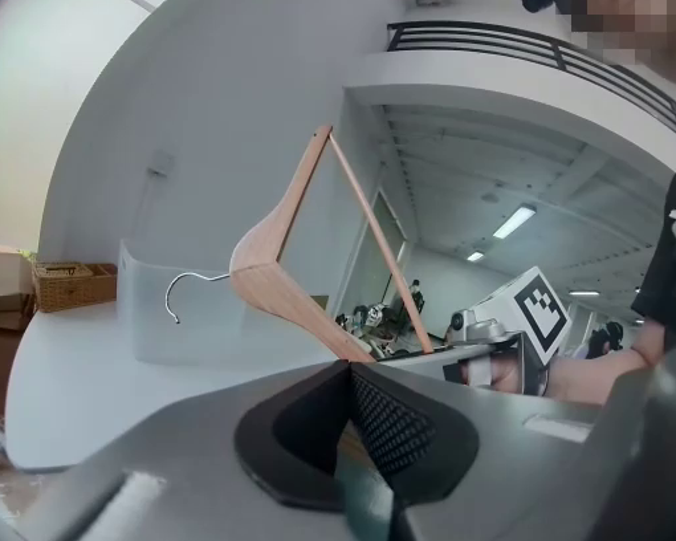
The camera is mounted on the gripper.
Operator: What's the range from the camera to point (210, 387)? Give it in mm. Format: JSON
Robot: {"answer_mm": 386}
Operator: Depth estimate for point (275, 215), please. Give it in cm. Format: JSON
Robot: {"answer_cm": 19.1}
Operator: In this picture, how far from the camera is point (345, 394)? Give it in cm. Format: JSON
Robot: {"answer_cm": 10.3}
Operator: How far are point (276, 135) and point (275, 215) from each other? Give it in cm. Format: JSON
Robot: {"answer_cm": 112.4}
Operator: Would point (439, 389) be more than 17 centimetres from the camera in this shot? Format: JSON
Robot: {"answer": false}
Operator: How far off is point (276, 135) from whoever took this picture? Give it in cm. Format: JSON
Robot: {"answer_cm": 100.1}
